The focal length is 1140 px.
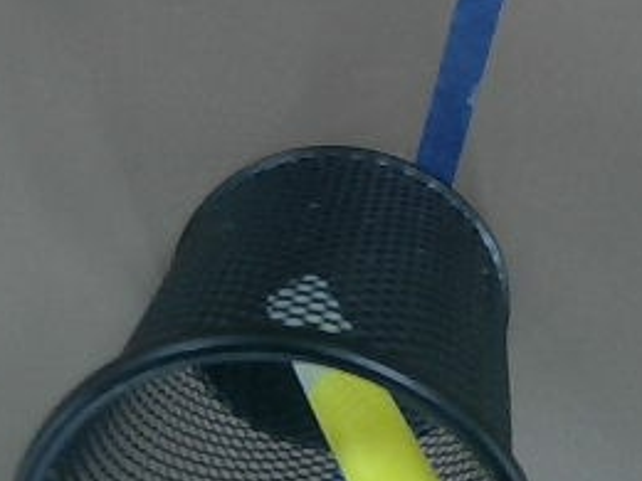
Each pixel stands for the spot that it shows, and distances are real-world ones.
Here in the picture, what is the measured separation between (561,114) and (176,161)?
9.0cm

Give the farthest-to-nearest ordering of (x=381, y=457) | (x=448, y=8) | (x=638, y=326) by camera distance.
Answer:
(x=638, y=326), (x=448, y=8), (x=381, y=457)

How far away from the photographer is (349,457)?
20.8 cm

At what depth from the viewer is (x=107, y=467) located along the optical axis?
0.766 feet

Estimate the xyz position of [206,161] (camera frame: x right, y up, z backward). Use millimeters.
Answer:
(-27, 19, -269)

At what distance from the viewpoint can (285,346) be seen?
0.182m

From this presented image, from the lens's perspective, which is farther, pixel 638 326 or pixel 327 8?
pixel 638 326

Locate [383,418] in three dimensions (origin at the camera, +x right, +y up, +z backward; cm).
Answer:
(1.2, -3.2, -21.1)

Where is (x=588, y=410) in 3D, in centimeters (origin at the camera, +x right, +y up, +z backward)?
(6.6, -4.2, -28.3)

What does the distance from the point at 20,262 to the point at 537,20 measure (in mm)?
139

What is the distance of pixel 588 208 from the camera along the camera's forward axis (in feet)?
0.858

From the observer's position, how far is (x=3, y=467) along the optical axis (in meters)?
0.313

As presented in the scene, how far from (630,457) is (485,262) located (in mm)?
73

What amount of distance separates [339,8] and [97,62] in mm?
58

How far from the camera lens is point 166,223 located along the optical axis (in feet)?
0.907

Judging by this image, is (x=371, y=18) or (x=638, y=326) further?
(x=638, y=326)

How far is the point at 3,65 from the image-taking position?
26.5 cm

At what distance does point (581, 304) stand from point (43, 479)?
13.5cm

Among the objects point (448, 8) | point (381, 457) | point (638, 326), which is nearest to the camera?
point (381, 457)

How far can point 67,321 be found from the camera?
0.292 metres

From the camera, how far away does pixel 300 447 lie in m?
0.292

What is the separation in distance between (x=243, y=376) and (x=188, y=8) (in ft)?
0.303

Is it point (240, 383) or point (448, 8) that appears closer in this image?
point (448, 8)
